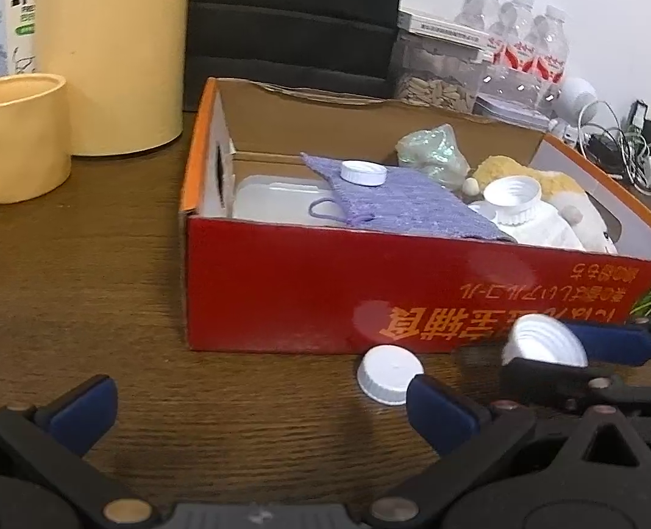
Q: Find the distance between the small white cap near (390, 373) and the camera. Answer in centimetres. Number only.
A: 19.7
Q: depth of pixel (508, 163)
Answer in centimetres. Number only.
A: 34.7
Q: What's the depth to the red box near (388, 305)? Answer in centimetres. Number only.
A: 19.5
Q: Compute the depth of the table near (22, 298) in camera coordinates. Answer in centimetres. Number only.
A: 20.0
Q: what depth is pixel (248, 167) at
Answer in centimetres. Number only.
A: 36.4
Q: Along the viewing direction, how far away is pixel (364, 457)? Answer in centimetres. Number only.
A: 17.0
